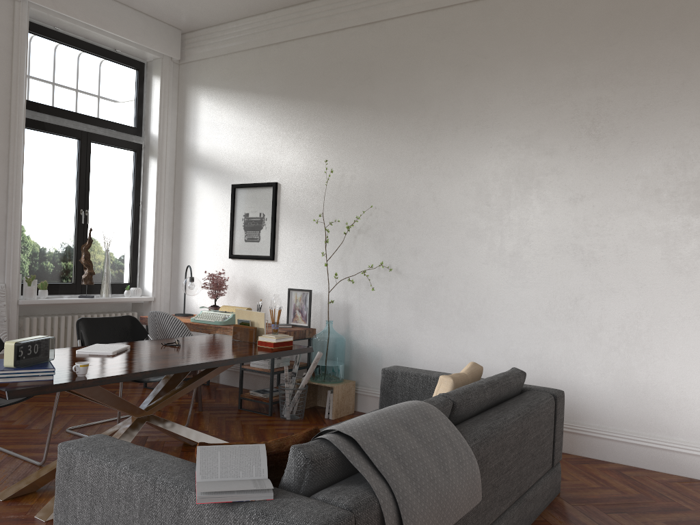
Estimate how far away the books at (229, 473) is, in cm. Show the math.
Edge pixels: (195, 486), (273, 486)
Real span ≈ 24.6 cm
Span in pixels = 273 − 195 = 78 px
Focal length ≈ 610 px
Distance = focal length × real span ÷ span in pixels = 610 × 24.6 ÷ 78 = 192.4 cm
